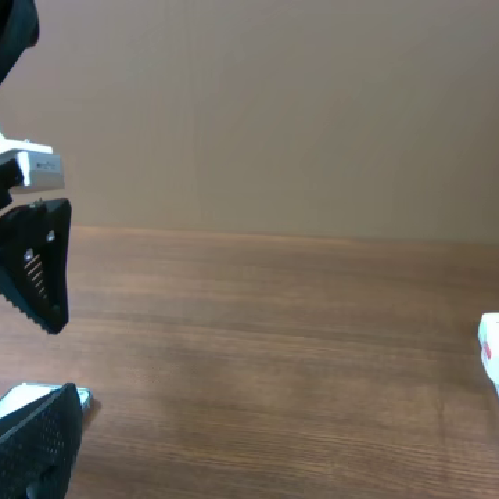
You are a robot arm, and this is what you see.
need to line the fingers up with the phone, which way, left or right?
Left

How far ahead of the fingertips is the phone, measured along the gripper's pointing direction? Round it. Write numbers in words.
Twenty centimetres

